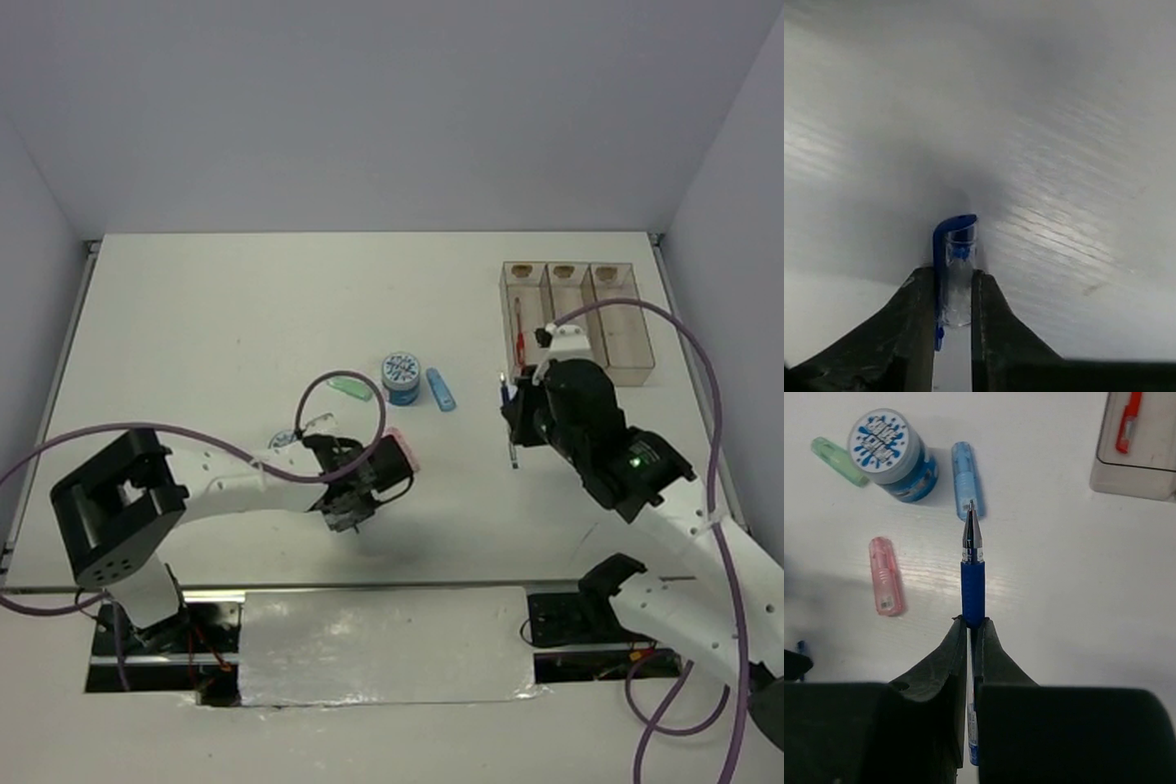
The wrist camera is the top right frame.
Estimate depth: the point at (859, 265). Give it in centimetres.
14.4

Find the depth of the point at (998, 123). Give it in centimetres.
13.0

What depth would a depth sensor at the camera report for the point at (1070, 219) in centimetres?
14.6

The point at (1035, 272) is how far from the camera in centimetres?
15.3

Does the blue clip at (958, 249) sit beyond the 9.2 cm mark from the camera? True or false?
true

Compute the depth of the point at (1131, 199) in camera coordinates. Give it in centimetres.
14.5

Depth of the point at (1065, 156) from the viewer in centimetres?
13.6

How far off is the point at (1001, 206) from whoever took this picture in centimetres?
14.1

